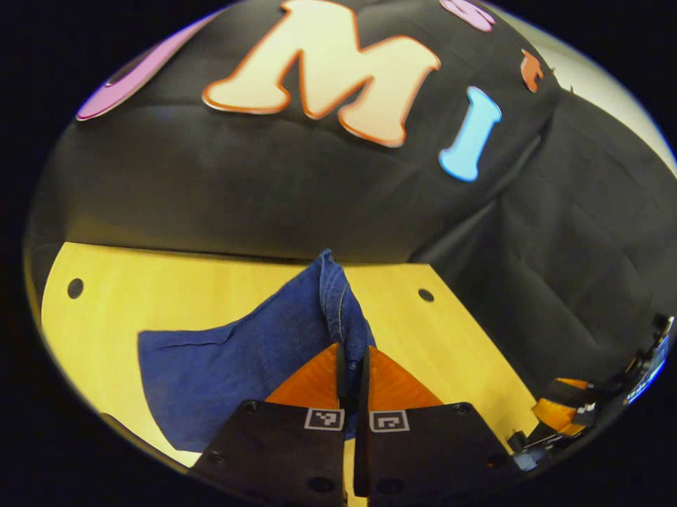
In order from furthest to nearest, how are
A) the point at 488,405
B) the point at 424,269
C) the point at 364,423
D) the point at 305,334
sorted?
the point at 424,269 → the point at 488,405 → the point at 305,334 → the point at 364,423

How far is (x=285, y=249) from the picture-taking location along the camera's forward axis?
0.41 m

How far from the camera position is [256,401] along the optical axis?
0.204 ft

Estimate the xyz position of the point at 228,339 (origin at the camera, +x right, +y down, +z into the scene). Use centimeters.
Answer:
(-13.3, 11.4, 22.8)

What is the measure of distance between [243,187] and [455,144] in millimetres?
372

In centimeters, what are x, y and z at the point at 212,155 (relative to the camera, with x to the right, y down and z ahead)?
(-16.3, -14.1, 23.0)

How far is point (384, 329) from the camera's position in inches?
15.56

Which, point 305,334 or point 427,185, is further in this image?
point 427,185

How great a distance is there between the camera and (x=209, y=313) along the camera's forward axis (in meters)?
0.30

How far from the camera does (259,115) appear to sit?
21.2 cm

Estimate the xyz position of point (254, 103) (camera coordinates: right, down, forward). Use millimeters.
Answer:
(-103, -199, 195)

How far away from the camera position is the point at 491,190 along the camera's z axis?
449 mm

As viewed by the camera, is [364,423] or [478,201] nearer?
[364,423]

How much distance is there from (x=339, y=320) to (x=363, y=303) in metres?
0.30

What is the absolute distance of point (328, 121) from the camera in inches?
9.84

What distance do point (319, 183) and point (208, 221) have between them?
18.4cm

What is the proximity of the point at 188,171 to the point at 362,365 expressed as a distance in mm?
313

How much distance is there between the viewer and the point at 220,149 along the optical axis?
229mm

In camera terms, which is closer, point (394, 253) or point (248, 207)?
point (248, 207)

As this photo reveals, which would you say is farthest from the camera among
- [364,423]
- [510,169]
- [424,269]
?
[424,269]

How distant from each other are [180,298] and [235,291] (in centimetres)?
10.2

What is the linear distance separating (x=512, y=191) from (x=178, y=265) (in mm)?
839

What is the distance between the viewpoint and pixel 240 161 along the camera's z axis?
0.25 m
